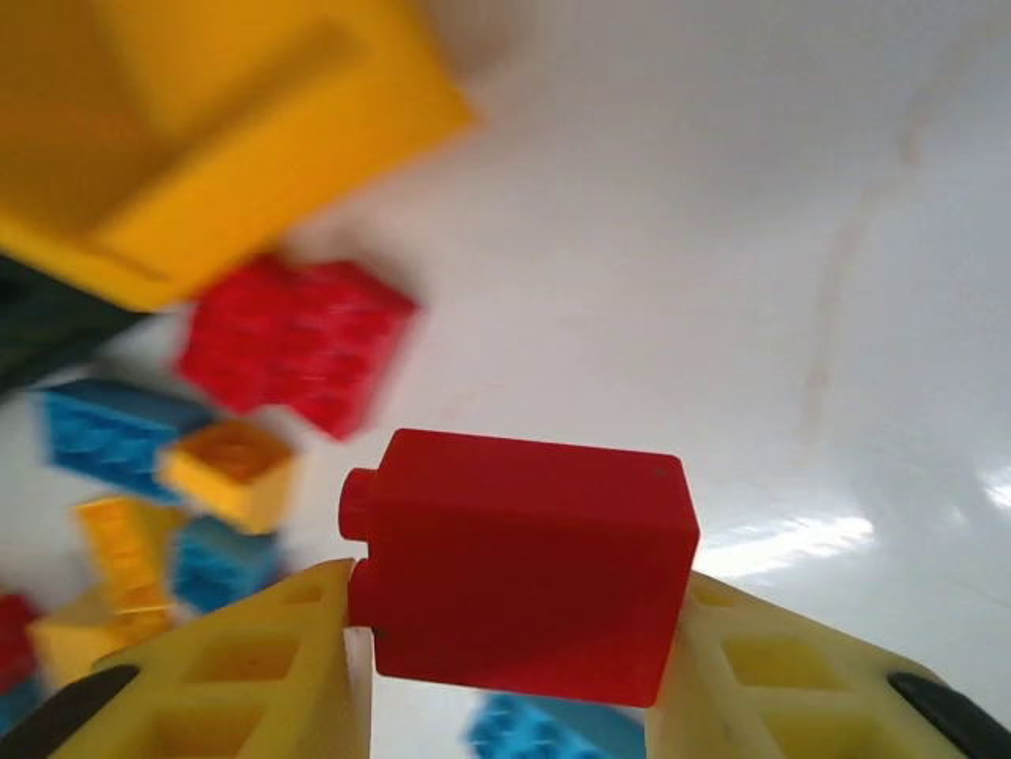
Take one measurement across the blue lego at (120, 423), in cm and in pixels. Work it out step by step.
Physical span ≈ 3.6 cm
Opposite edges: (100, 479), (133, 388)
Apparent span = √((133 - 100)² + (479 - 388)²) = 97 px
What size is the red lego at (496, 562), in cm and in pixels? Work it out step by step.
Physical span ≈ 3.8 cm
Opposite edges: (368, 548), (685, 584)
Apparent span = √((685 - 368)² + (584 - 548)²) = 319 px
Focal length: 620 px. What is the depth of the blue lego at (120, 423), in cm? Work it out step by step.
Distance = focal length × physical span / apparent span = 620 × 3.6 / 97 = 23.0 cm
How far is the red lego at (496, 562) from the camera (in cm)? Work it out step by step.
Distance = focal length × physical span / apparent span = 620 × 3.8 / 319 = 7.4 cm
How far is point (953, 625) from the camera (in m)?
0.165
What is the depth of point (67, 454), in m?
0.237
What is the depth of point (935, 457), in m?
0.155
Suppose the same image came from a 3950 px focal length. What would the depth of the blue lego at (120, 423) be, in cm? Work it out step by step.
Distance = focal length × physical span / apparent span = 3950 × 3.6 / 97 = 146.6 cm
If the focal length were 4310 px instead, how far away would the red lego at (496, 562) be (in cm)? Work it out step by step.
Distance = focal length × physical span / apparent span = 4310 × 3.8 / 319 = 51.3 cm
